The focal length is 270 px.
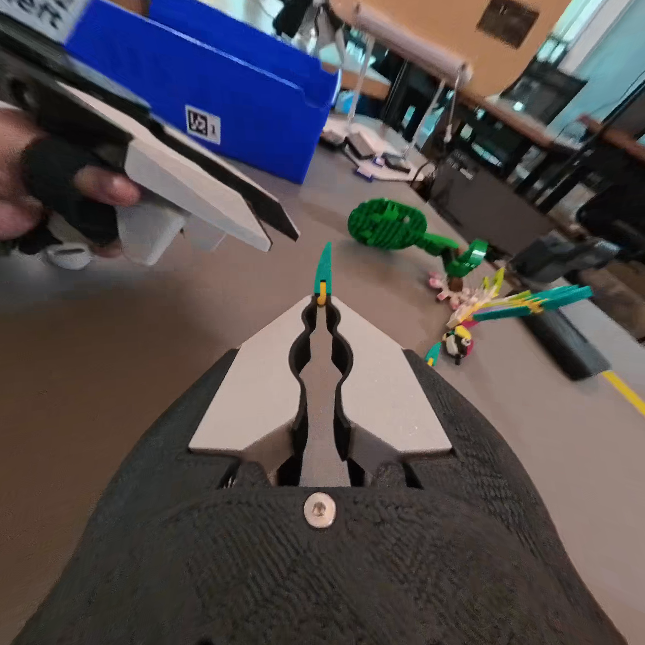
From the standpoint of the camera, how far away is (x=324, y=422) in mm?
191

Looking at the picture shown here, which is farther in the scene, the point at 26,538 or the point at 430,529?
the point at 26,538

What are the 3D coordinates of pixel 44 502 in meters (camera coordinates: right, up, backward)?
(-0.128, -0.083, -0.125)

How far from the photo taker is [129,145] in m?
0.11

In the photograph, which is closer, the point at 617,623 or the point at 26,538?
the point at 26,538

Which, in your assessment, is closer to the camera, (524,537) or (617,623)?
(524,537)

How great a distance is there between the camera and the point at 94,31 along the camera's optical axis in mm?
268

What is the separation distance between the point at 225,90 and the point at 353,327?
33.9 centimetres

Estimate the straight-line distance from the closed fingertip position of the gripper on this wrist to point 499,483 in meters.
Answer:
0.11

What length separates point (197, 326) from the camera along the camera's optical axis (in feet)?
0.67

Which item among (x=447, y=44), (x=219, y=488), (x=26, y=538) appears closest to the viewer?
(x=219, y=488)

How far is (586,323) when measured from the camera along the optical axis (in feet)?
1.36

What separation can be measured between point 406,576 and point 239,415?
0.160 ft

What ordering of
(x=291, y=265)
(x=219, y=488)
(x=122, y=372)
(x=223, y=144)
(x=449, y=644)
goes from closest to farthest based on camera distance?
(x=449, y=644)
(x=219, y=488)
(x=122, y=372)
(x=291, y=265)
(x=223, y=144)

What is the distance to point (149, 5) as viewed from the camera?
0.40 metres

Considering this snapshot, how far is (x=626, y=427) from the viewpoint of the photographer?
0.30m

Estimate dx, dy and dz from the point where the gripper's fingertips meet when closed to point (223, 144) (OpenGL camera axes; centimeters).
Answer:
(-12.6, 21.4, -19.2)

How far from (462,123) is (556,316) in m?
2.50

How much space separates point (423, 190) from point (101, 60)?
0.54 m

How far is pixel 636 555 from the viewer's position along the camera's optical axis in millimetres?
209

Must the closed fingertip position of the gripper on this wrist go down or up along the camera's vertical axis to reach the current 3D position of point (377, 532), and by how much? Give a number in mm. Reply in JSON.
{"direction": "down", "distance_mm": 50}

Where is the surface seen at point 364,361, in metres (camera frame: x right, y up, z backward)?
(0.014, -0.013, -0.090)

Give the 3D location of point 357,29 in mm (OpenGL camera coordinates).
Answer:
(58, 480, -443)

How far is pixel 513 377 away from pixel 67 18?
1.394 feet

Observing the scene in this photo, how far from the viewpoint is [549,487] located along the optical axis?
8.65 inches

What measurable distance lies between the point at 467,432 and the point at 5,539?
188mm

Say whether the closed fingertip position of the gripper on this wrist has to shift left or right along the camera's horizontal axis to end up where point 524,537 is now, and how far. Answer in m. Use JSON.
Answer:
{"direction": "right", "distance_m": 0.038}
